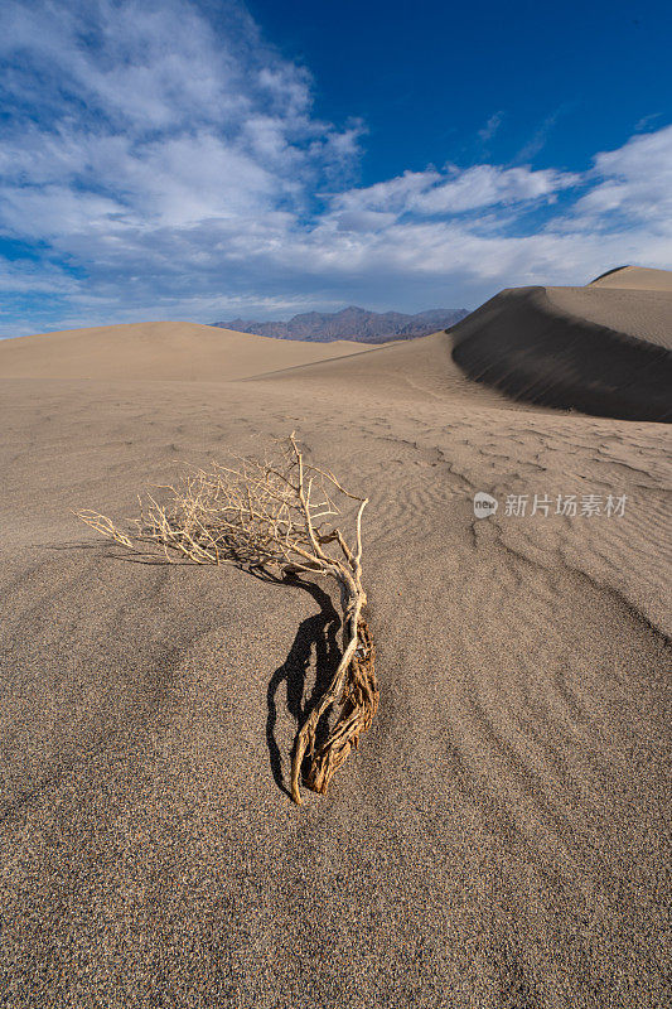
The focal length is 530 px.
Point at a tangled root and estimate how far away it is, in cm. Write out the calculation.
Position in the image: (348, 715)
Edge pixels: (320, 793), (367, 624)
Size in the image = sqrt((367 - 320)^2 + (793 - 624)^2) = 175 px
True size ≈ 17.4 cm
Depth = focal length * true size / size in the image = 530 * 17.4 / 175 = 52.7 cm
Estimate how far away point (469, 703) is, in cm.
59.0
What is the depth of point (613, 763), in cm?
52.5
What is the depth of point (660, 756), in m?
0.532
